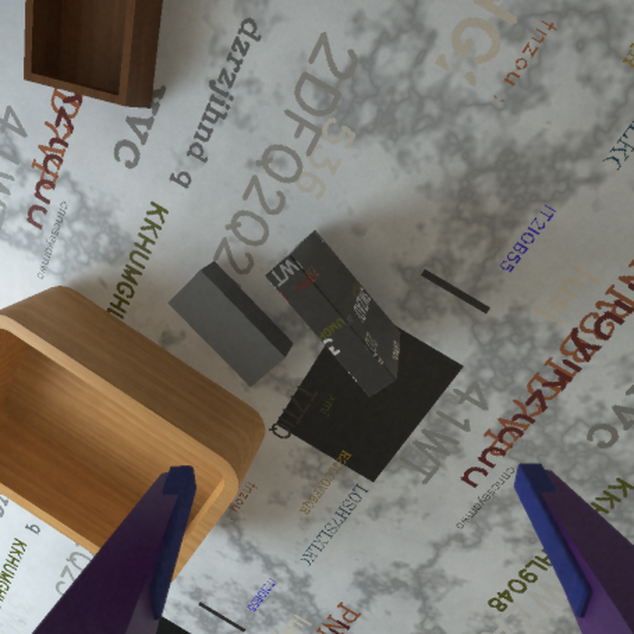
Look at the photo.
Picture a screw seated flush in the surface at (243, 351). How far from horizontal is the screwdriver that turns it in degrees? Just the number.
90
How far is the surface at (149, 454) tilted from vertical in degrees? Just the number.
90
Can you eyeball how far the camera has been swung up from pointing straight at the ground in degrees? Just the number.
23
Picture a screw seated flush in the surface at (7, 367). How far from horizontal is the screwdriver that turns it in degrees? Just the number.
0
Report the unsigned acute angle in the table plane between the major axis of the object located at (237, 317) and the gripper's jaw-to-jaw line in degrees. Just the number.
46
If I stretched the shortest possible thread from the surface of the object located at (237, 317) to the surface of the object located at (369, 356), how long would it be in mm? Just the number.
40
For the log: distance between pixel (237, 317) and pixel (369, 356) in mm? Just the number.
87
